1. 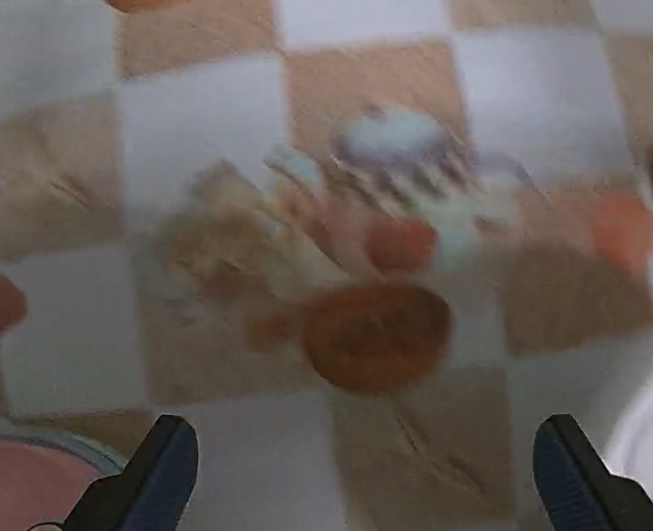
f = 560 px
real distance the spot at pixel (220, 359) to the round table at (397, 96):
13.1 centimetres
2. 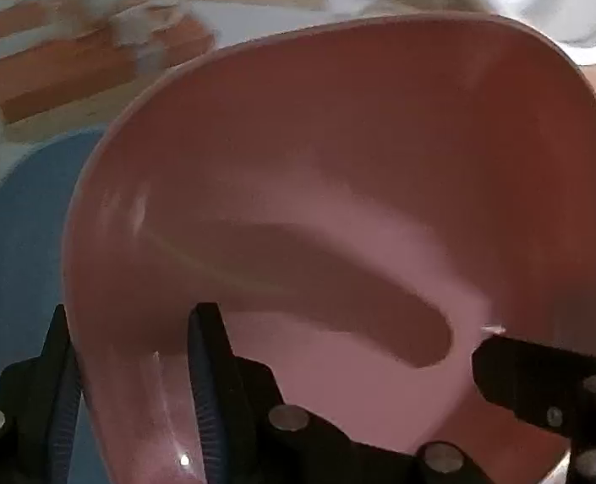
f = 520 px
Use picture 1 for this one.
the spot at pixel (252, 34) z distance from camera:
23.1 centimetres
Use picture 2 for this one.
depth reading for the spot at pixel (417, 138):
13.6 centimetres
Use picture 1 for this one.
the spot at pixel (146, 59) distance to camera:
23.2 centimetres
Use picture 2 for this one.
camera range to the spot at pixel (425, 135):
13.5 centimetres
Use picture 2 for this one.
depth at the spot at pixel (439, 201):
14.8 centimetres
